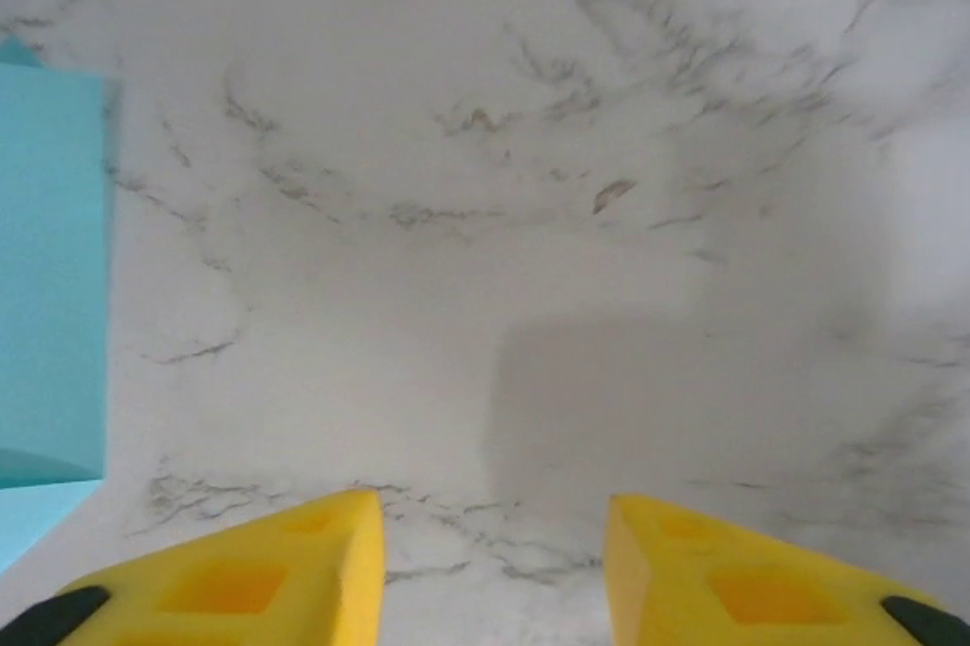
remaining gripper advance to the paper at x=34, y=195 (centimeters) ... 8.7
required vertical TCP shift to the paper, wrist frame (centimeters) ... 2.1 up
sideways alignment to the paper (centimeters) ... 11.7 left
